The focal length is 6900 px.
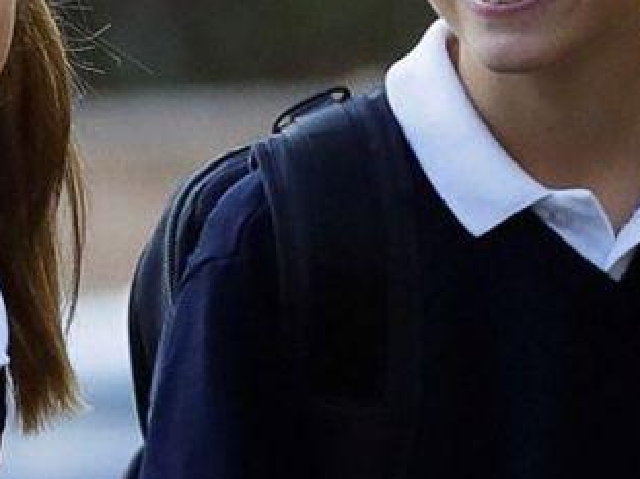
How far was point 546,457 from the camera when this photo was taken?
20.5ft

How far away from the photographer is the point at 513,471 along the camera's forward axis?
6.26 m

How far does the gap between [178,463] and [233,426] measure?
0.22 feet

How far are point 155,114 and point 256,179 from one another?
3782 centimetres

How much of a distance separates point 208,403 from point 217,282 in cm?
12

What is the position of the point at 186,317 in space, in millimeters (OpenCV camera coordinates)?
(-120, 70, 6173)

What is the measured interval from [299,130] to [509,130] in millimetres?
250

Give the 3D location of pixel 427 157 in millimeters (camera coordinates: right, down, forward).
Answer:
(99, -77, 6422)

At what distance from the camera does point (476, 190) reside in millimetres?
6381

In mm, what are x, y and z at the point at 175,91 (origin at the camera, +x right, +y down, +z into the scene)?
(-1135, -1168, 54392)

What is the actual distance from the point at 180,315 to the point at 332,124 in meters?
0.33

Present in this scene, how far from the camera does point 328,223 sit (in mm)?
6255

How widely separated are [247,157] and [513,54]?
0.89 ft

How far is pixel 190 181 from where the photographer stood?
21.1 feet

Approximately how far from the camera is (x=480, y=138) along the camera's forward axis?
6423 millimetres

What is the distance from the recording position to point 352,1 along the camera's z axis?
54592 millimetres

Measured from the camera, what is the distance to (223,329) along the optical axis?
6.15m

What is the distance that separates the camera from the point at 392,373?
6.22 metres
